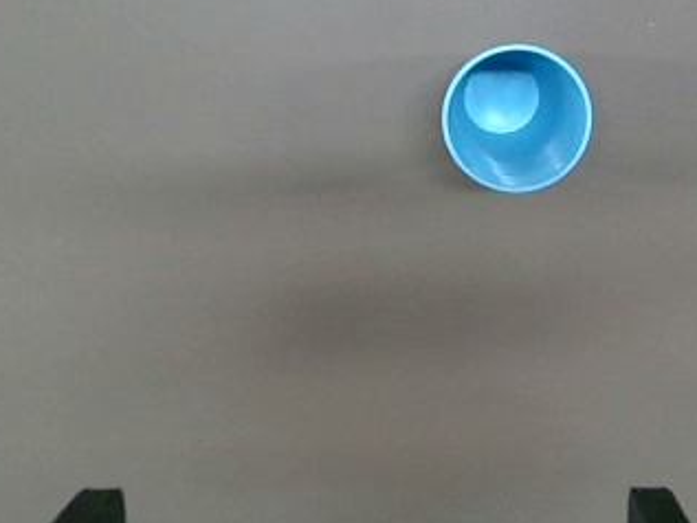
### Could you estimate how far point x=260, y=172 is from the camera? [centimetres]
55.4 cm

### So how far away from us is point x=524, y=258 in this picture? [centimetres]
55.8 cm

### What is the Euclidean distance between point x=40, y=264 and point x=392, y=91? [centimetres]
25.9 cm

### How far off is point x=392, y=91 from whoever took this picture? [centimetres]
53.1 cm

